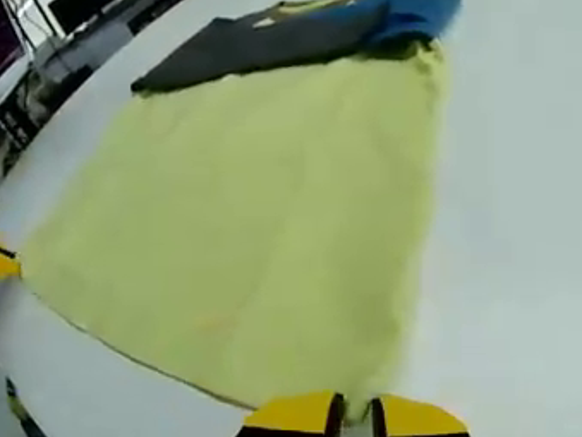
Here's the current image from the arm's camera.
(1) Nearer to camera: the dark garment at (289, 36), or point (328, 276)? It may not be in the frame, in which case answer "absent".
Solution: Point (328, 276).
